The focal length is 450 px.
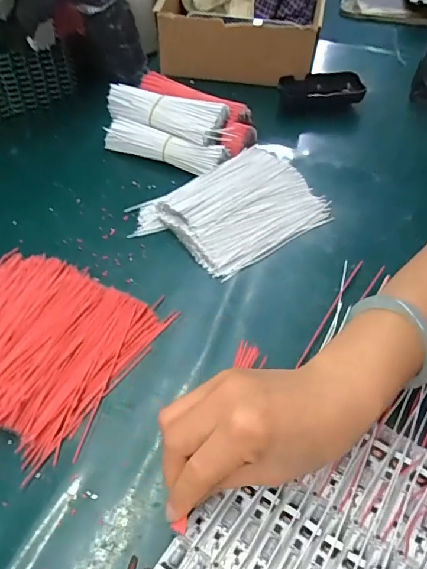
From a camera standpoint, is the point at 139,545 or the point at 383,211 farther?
the point at 383,211

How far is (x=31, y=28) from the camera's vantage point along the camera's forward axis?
54.7 centimetres

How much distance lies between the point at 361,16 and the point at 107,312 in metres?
0.723

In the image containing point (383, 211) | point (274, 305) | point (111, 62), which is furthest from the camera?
point (111, 62)

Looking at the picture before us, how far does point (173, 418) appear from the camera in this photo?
10.66 inches

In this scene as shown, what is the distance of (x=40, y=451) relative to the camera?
12.28 inches

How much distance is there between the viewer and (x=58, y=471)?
0.307 meters

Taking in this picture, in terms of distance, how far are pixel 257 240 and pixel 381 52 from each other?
1.513 ft

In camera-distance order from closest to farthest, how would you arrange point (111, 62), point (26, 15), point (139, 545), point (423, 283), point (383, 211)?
point (139, 545)
point (423, 283)
point (383, 211)
point (26, 15)
point (111, 62)

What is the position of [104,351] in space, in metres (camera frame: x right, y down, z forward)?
(-0.091, 0.056, 0.364)

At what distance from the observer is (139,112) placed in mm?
549

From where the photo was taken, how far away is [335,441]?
10.11 inches

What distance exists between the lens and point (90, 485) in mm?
301

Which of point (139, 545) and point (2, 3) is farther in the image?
point (2, 3)

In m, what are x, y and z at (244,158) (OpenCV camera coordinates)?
(0.033, -0.141, 0.513)

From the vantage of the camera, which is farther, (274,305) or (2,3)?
(2,3)

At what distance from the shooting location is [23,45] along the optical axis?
1.829ft

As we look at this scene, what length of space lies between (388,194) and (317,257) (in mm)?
131

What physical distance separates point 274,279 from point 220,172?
142 millimetres

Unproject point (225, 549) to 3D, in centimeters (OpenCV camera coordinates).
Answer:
(0.7, 17.0, 27.9)

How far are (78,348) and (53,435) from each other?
0.071m

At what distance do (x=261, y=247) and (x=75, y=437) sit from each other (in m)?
0.248

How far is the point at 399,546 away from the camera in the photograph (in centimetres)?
28.5
